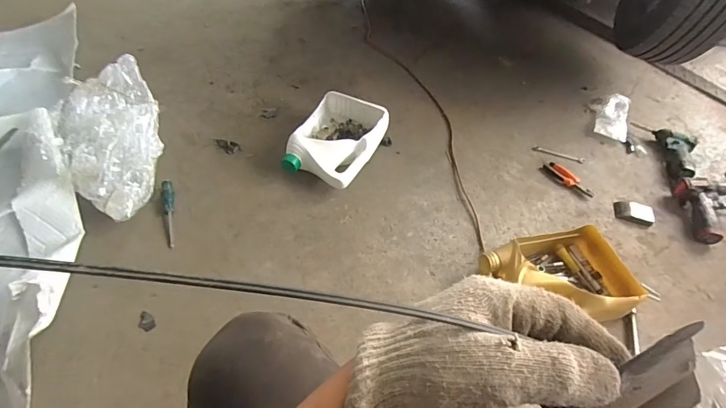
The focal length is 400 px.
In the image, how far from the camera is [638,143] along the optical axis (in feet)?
4.322

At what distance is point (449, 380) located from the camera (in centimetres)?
18.7

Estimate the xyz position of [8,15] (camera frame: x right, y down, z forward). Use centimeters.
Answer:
(-140.0, -74.2, 159.9)

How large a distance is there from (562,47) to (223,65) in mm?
1388

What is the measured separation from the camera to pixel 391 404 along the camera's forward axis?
0.639ft

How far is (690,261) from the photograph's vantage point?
3.383 feet

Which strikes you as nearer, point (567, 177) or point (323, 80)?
point (567, 177)

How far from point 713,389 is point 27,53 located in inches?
80.78

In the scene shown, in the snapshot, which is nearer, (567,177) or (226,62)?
(567,177)

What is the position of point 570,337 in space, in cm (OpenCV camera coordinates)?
(10.9, 7.0, 21.2)

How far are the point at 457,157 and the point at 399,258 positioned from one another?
1.338ft

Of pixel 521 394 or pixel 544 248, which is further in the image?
pixel 544 248

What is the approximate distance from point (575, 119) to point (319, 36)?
3.342 feet

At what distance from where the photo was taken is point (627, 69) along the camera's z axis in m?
1.675

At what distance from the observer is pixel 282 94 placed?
1.354 meters

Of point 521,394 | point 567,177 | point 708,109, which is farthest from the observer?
point 708,109

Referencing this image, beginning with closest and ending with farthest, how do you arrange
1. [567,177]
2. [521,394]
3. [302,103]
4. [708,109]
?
[521,394]
[567,177]
[302,103]
[708,109]

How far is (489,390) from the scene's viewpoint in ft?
0.602

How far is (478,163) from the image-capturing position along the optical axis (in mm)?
1196

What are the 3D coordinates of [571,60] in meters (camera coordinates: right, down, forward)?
(0.859, -0.588, 1.661)

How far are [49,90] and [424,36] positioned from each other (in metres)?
1.373

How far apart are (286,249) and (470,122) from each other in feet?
2.465

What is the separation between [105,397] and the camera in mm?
717
